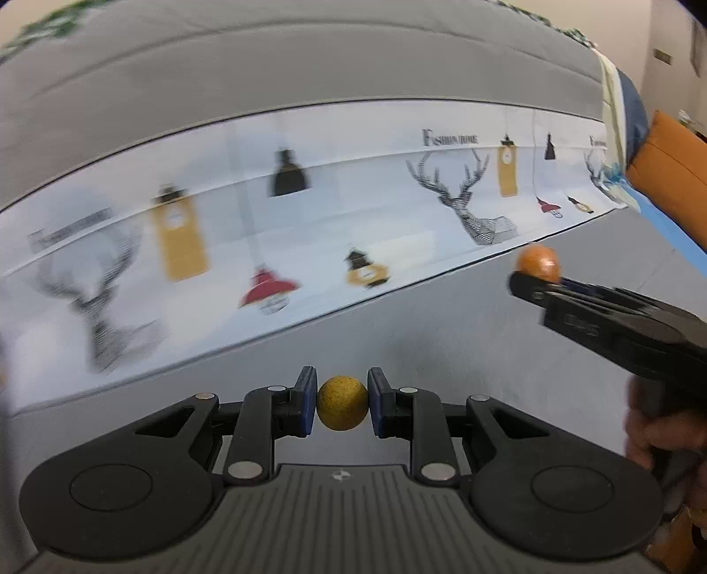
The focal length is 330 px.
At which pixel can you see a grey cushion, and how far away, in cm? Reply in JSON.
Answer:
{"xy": [309, 66], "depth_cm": 37.4}

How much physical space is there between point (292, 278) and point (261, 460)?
395 mm

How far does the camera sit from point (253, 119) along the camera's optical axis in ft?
1.259

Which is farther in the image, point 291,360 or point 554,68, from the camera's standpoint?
point 554,68

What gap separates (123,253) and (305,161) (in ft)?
0.951

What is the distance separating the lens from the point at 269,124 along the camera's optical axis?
1.299 feet

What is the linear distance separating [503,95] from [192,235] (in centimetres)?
61.6

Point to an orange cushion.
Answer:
(663,177)

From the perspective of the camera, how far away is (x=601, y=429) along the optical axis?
276mm

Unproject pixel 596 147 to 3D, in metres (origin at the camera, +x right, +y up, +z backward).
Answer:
(0.746, 0.434, -0.686)

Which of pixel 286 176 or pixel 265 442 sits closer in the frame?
pixel 265 442

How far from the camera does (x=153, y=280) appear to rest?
1.311 feet

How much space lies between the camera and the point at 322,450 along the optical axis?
0.291m

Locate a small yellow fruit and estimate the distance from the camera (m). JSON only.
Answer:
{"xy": [343, 409], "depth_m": 0.123}

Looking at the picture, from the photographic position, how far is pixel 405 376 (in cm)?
35.0

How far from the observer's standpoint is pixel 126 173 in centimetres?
33.9

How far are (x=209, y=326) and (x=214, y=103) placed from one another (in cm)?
29.3

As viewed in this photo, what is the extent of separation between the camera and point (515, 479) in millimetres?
52

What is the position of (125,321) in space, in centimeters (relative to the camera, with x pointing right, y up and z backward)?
(-30.4, -3.8, -38.0)

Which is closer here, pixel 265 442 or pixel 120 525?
pixel 120 525
